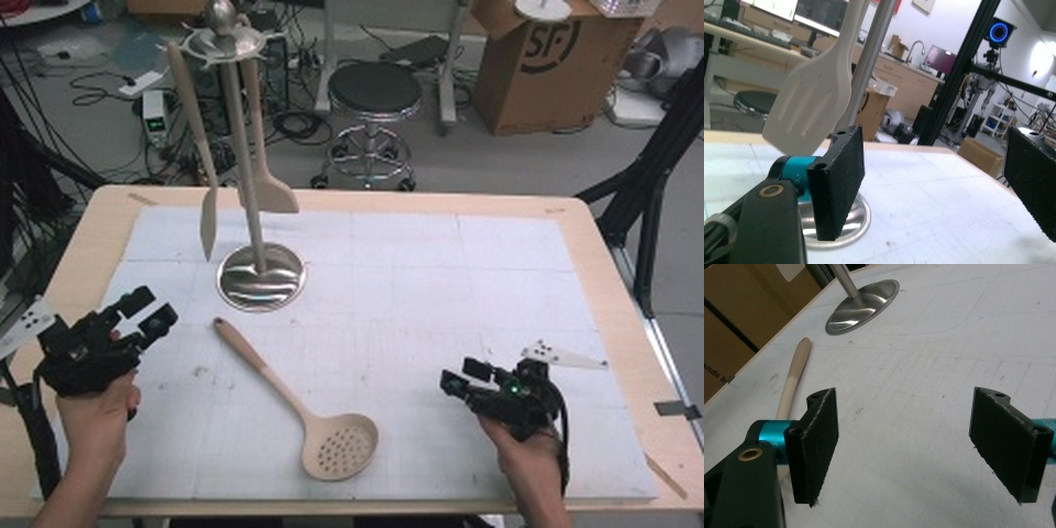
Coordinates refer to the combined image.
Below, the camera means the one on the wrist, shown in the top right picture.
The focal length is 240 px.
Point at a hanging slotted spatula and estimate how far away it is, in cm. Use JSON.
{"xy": [811, 105], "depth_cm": 21.2}
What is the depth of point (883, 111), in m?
2.206
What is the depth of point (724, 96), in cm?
196.3
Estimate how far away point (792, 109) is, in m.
0.215
